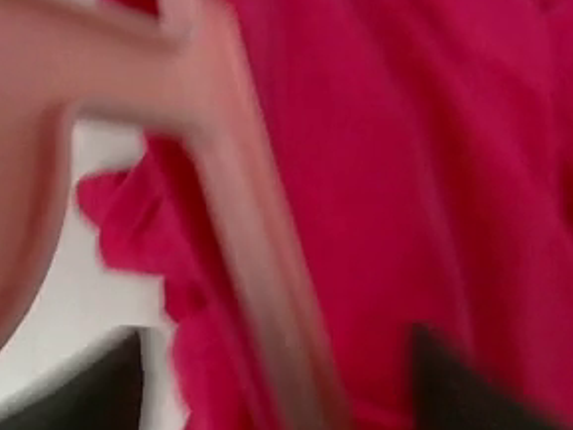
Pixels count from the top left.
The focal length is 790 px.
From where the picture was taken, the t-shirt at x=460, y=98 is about eleven inches away.
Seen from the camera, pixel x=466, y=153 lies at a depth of eleven inches.
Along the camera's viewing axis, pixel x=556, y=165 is twelve inches out.
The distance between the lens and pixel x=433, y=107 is eleven inches.
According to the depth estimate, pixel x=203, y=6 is five inches from the camera.
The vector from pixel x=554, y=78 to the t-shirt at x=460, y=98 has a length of two inches.
